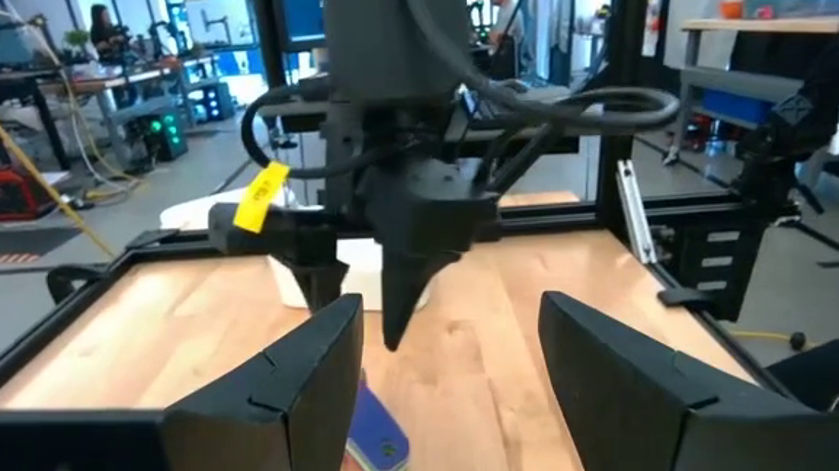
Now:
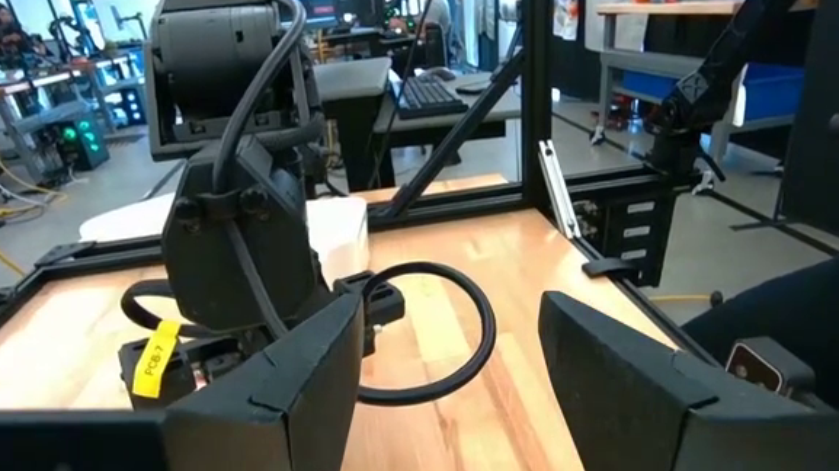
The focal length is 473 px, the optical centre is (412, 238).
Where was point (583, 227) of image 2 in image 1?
[658, 253]
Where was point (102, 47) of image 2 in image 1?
[190, 47]
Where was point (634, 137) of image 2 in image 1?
[712, 160]
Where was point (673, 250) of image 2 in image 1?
[757, 285]
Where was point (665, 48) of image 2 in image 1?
[753, 68]
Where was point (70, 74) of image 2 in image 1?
[161, 72]
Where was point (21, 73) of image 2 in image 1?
[119, 69]
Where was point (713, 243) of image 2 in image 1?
[796, 279]
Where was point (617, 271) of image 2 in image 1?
[695, 301]
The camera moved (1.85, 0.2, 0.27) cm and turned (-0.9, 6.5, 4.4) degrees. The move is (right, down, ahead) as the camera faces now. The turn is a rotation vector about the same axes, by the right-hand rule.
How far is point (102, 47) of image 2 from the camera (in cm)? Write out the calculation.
Same point in image 1: (190, 47)
Lens distortion: small
Corrected for the turn = (190, 47) rotated by (0.9, -6.5, -4.4) degrees = (103, 47)
Parallax in x = 103 - 102 = 1 px, too small to triangulate
Depth by eye ~ 480.7 cm
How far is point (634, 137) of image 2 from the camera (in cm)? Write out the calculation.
Same point in image 1: (712, 160)
Lens distortion: small
Corrected for the turn = (712, 160) rotated by (0.9, -6.5, -4.4) degrees = (636, 138)
Parallax in x = 636 - 634 = 2 px, too small to triangulate
Depth by eye ~ 363.9 cm
